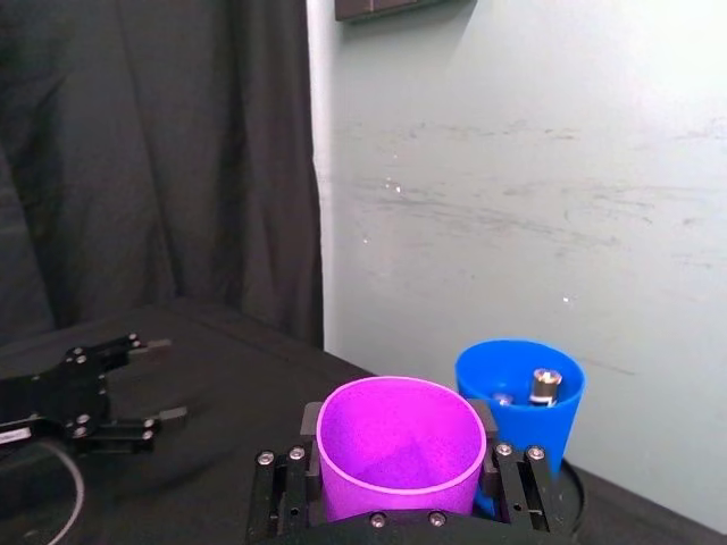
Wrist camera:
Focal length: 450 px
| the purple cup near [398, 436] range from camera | 6.5 in. |
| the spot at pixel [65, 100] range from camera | 25.6 in. |
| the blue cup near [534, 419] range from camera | 7.8 in. |
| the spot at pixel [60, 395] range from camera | 12.6 in. |
